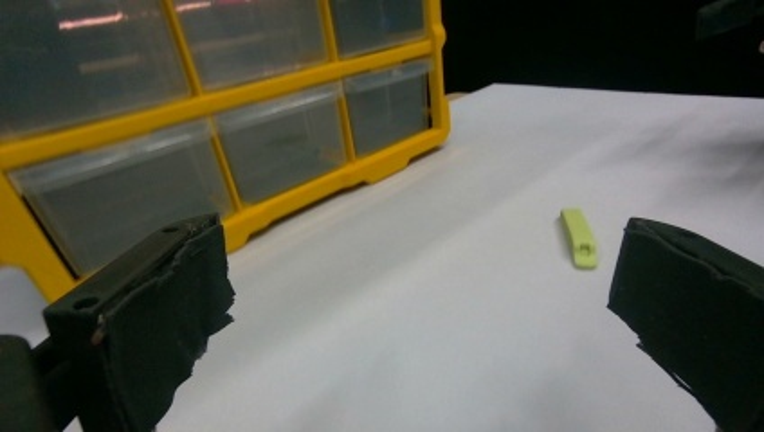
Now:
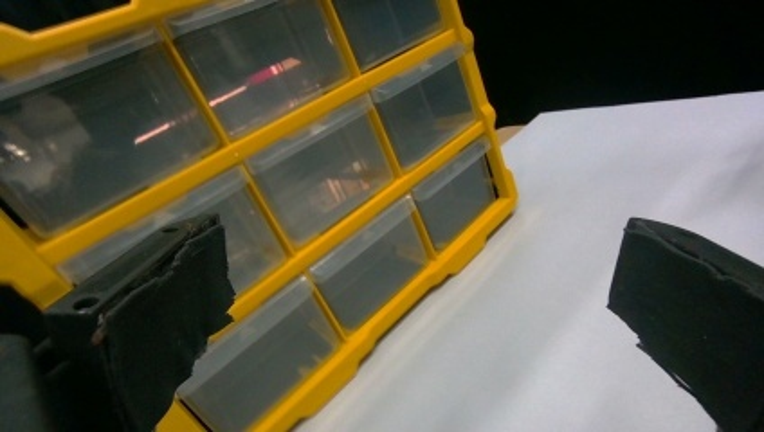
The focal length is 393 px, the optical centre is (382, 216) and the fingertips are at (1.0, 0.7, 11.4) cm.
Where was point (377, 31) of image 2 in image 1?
out of view
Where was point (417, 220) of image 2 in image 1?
[343, 113]
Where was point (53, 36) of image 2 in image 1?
out of view
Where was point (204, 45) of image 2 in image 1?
out of view
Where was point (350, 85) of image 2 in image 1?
out of view
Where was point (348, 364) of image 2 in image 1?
[237, 233]
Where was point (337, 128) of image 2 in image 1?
out of view
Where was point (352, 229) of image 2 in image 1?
[272, 93]
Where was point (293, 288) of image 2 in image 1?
[190, 126]
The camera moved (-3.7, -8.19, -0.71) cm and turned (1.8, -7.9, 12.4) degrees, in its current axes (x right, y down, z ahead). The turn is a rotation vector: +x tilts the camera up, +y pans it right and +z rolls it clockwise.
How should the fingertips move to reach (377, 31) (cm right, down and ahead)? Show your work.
Same point in image 1: out of view, so can't triangulate
Depth ≈ 32.6 cm
Right of the camera ≈ -0.4 cm
Down from the camera ≈ -15.5 cm
From the fingertips = (right, down, depth) − fingertips = (-0.4, -15.5, 32.6) − (1.0, 0.7, 11.4) = (-1.4, -16.2, 21.2) cm
Would the fingertips close on that exact spot? no
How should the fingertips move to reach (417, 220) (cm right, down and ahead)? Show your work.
Same point in image 1: (343, 113)
Lens distortion: small
Corrected for the turn = (343, 113) rotated by (-1.8, 7.9, -12.4) degrees = (377, 132)
Parallax in y = 132 − 220 = -88 px
Pixels from centre = 132 − 216 = -84 px
Depth = (focal length × move down − pixels from centre × move ahead) / parallax = (393 × (-8.19) − (-84) × (-0.71)) / (-88) = (-3218.67 − 59.64) / (-88) = -3278.31 / (-88) = 37.3 cm
Right of the camera = (x − centre x) × depth / focal length = (417 − 382) × 37.3 / 393 = 3.3 cm
Down from the camera = (y − centre y) × depth / focal length = (220 − 216) × 37.3 / 393 = 0.4 cm
From the fingertips = (right, down, depth) − fingertips = (3.3, 0.4, 37.3) − (1.0, 0.7, 11.4) = (2.3, -0.3, 25.9) cm
Would the fingertips close on that exact spot? no
